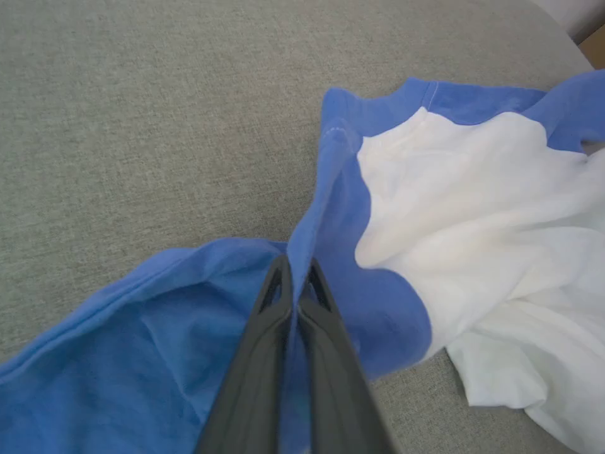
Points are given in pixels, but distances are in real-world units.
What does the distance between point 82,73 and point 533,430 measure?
1.147ft

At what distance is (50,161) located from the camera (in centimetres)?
14.8

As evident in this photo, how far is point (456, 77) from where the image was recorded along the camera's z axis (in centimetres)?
27.3

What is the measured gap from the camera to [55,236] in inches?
5.41

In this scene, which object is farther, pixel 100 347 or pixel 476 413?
pixel 476 413

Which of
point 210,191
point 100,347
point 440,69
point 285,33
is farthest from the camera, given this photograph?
point 440,69

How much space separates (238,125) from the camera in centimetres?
18.5

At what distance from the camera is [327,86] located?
8.64 inches

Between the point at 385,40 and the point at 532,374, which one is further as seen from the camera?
the point at 385,40

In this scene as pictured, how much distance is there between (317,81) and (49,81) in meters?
0.160

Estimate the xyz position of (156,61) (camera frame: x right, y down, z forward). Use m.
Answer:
(-0.089, -0.101, 0.188)

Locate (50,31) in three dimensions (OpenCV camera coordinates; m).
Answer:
(-0.149, -0.115, 0.176)

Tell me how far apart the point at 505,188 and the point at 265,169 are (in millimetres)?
164

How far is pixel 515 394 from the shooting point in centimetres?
16.7

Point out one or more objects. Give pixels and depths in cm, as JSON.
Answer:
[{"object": "garment", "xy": [503, 240], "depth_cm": 19.3}]

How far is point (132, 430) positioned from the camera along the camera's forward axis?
120 mm

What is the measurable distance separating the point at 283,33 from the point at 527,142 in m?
0.203

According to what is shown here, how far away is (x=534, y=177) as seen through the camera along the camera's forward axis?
0.737ft
